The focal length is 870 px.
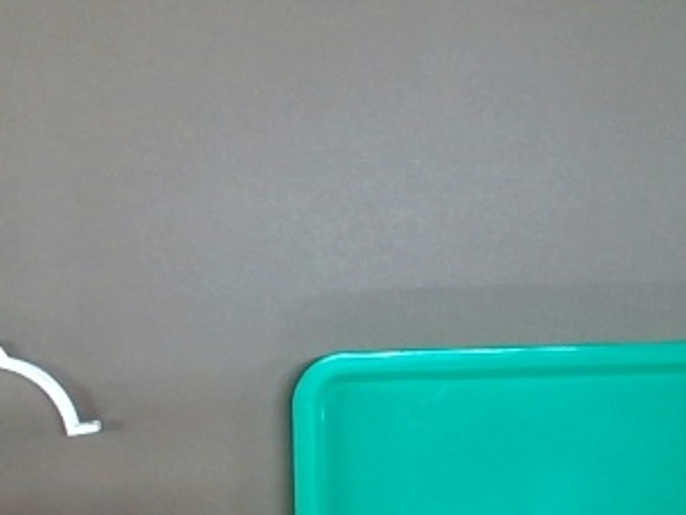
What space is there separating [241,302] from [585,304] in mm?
243

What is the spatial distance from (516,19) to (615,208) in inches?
5.87

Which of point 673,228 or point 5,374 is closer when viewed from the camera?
point 5,374

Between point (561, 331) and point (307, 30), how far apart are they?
0.908 feet

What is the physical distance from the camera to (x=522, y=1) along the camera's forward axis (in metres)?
0.642

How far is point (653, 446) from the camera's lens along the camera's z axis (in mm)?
639

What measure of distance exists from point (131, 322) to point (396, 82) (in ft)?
0.820

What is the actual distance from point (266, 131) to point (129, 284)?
14.3 centimetres

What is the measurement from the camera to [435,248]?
0.628 metres

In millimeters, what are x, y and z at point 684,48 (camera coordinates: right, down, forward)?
(236, -144, 655)

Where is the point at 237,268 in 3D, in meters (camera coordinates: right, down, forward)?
(-0.075, 0.009, 0.609)

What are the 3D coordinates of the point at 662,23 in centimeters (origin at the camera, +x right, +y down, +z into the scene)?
(22.0, -16.1, 65.4)

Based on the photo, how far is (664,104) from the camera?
2.139ft

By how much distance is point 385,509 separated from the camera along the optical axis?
0.614 m

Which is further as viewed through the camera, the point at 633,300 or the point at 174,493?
the point at 633,300

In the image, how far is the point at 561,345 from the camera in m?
0.637

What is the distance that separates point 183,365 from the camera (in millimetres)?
601

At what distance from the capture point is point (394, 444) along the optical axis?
61.7cm

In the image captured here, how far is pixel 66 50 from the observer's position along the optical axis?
0.600 m

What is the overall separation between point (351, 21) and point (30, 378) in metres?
0.336

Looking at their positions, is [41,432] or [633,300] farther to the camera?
[633,300]
